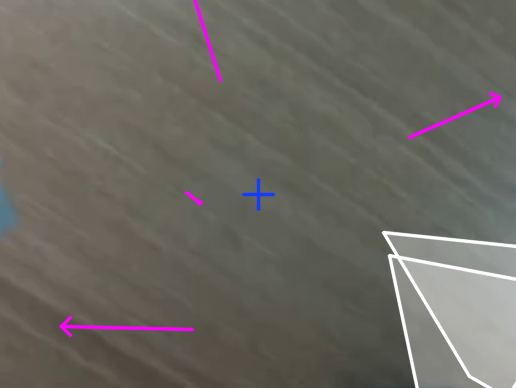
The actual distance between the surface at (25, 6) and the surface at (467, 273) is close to 3.8 inches.
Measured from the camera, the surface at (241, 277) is 6.6 inches away.
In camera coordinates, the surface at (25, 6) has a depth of 6.3 inches.
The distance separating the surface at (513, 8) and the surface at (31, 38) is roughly 3.6 inches.
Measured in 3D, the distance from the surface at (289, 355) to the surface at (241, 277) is 0.7 inches.
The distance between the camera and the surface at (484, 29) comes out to 6.7 inches.
